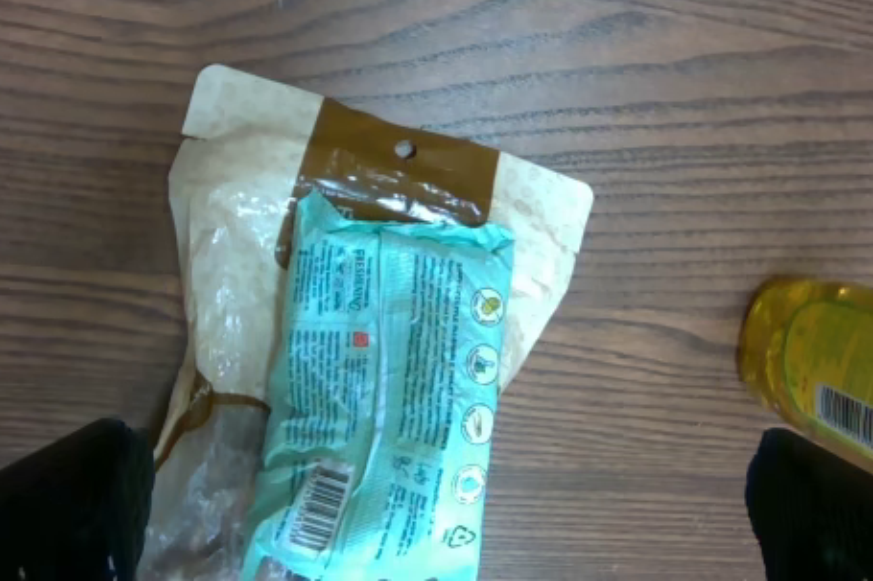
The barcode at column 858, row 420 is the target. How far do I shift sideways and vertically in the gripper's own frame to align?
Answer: Move the gripper 6.0 inches right and 3.4 inches down.
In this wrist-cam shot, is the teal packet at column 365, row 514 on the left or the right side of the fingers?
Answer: That's left.
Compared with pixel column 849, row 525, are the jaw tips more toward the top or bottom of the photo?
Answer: The jaw tips are closer to the top edge than pixel column 849, row 525.
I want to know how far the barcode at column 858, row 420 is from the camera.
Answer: 8.8 inches from the camera.
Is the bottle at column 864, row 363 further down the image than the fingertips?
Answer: No.
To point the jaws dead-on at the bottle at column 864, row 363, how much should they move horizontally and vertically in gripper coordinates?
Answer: In the end effector's frame, pointing the fingers straight at the bottle at column 864, row 363 calls for a shift of 6.0 inches right and 2.6 inches down.
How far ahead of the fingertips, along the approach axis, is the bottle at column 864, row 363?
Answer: Around 4.3 inches forward.
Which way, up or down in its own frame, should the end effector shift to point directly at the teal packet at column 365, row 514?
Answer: It's down in the gripper's frame.
